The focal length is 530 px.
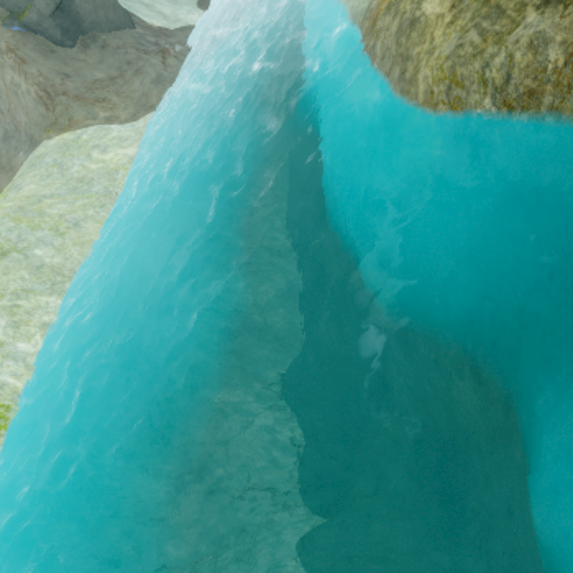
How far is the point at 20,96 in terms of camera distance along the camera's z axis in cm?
3356

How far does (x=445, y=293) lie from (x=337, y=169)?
6.11m

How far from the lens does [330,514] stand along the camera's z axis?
54.7 ft

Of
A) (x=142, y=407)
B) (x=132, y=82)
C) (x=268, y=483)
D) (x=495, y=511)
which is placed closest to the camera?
(x=495, y=511)

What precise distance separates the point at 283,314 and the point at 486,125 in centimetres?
1284

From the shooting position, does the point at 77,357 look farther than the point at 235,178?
No

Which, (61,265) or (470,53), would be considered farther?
(61,265)

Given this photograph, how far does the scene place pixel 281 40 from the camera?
35.8 meters

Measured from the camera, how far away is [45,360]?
21607mm

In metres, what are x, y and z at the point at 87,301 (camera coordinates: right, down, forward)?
(-8.48, 0.59, 23.33)

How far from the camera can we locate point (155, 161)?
27.8m

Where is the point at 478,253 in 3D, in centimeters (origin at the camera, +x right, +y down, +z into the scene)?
(433, -75, 1147)

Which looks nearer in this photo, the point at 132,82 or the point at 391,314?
the point at 391,314

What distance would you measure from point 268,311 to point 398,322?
7.69 meters

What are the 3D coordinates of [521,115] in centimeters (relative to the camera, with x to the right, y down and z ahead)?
(440, -319, 943)

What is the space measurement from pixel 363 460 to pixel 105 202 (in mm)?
17305

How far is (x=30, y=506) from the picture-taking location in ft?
58.5

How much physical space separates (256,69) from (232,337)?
21515mm

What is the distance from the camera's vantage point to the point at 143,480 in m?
18.3

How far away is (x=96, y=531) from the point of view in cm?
1712

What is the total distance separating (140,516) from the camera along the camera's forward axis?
17.5m

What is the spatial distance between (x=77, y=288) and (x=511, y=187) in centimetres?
1929

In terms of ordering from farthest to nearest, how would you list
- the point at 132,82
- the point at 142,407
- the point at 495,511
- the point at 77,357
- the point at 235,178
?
the point at 132,82, the point at 235,178, the point at 77,357, the point at 142,407, the point at 495,511
